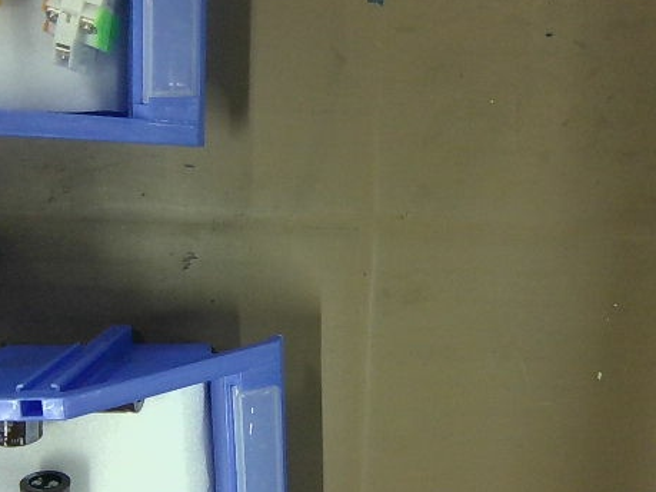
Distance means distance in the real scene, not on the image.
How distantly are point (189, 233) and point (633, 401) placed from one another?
322 millimetres

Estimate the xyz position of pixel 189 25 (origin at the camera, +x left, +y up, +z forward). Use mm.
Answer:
(75, 119, 366)

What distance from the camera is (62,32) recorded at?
360 millimetres

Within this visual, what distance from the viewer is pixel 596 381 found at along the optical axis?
44.4 cm

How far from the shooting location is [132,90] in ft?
1.198

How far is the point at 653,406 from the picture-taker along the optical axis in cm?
44.6

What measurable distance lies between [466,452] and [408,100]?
242 mm

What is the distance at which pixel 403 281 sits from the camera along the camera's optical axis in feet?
1.428

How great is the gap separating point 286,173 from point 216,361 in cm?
13.0

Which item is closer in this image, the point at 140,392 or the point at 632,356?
the point at 140,392

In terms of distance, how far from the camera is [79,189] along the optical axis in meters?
0.429

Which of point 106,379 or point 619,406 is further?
point 619,406

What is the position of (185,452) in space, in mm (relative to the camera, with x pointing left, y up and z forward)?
(93, -135, 427)

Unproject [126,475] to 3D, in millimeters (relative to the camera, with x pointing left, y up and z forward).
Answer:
(132, -150, 429)

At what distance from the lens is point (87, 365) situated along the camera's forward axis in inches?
14.20

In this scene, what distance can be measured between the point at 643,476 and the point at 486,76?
29.9 centimetres

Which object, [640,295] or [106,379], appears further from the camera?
[640,295]

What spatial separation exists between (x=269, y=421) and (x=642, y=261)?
0.866ft

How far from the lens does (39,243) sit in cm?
43.4

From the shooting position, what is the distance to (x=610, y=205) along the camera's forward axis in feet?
1.402

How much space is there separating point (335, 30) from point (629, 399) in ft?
1.033
